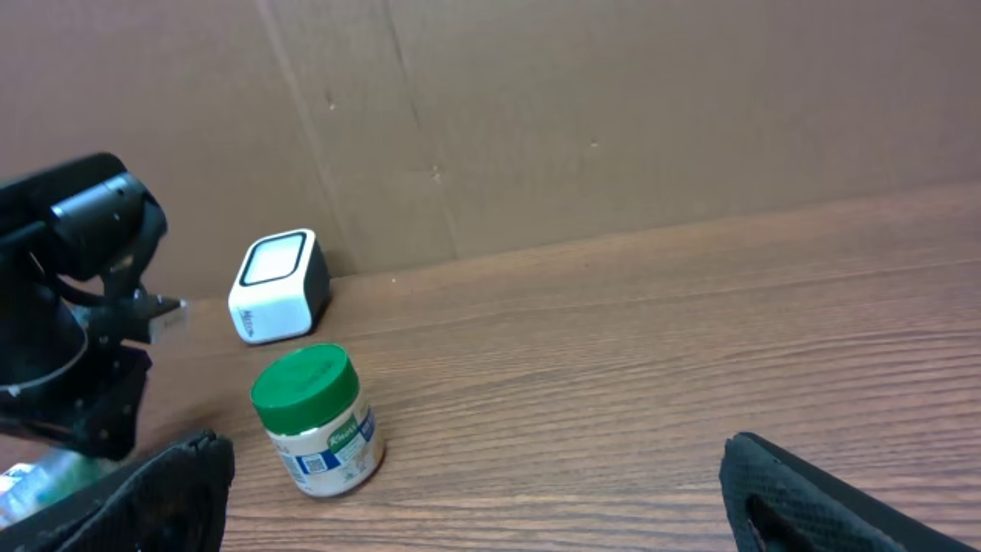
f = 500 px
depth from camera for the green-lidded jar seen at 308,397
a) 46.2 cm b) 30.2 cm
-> b) 30.2 cm
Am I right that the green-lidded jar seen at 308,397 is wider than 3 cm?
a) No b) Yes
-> b) Yes
